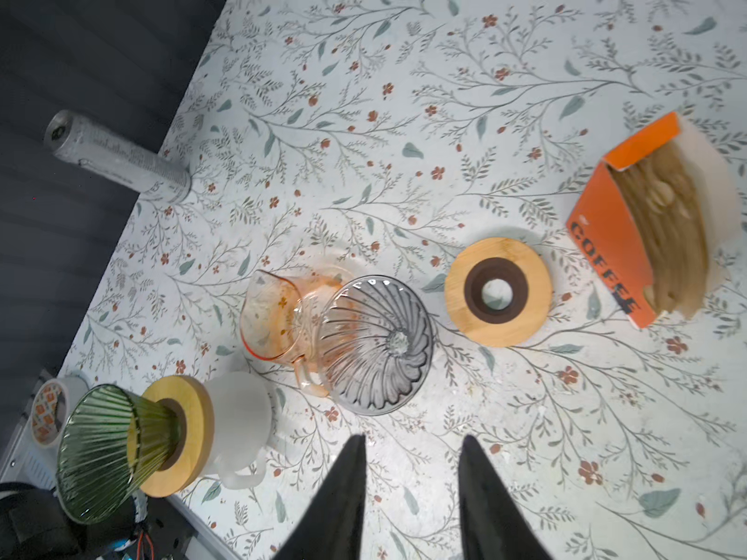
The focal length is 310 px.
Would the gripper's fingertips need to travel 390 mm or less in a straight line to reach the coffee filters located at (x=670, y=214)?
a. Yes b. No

a

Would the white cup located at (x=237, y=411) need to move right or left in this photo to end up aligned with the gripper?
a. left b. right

b

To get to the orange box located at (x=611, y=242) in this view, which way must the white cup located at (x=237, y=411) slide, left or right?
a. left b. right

b

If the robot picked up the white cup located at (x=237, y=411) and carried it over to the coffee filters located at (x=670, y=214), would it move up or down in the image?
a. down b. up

b

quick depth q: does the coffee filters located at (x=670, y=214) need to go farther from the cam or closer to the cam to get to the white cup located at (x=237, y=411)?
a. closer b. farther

b

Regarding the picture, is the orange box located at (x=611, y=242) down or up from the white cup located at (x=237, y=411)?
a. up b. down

a

